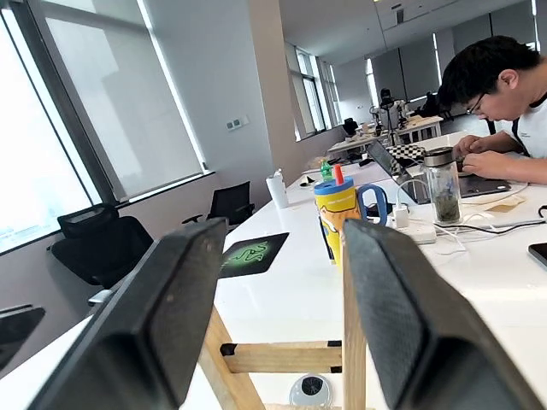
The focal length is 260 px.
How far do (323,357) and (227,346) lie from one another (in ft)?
0.300

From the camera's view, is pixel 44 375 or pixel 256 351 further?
pixel 44 375

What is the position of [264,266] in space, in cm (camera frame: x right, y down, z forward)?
(-3.8, 13.8, 73.0)

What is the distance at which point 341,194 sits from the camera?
0.489 metres

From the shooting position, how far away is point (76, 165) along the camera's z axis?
1675 mm

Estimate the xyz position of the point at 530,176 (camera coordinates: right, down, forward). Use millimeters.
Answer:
(664, -107, 676)

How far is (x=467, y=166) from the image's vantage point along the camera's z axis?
828mm

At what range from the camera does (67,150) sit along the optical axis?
5.353 ft

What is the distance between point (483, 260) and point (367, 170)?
799mm

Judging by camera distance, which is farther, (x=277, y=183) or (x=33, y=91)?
(x=33, y=91)

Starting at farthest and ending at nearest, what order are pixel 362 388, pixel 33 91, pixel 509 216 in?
pixel 33 91 → pixel 509 216 → pixel 362 388

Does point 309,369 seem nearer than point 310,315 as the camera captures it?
Yes

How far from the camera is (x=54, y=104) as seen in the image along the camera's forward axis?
158.8 centimetres

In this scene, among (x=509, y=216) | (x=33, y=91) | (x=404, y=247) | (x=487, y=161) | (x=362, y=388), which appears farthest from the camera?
(x=33, y=91)

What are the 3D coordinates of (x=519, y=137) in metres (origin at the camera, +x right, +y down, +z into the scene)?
(0.810, -0.266, 0.862)

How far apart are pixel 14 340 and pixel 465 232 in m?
0.719

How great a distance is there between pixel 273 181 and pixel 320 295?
2.581ft

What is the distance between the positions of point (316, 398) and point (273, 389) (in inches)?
2.60

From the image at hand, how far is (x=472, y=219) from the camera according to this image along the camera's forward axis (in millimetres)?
613

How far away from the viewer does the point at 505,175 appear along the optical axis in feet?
2.408

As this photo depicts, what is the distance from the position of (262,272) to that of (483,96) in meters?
0.812

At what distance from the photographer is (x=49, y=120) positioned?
1570mm

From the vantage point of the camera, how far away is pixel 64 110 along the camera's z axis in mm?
1632
